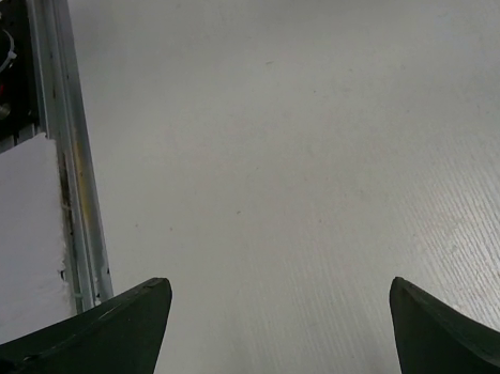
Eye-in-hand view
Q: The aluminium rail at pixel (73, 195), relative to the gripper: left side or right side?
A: left
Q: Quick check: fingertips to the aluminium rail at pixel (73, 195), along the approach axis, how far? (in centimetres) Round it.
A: 22 centimeters
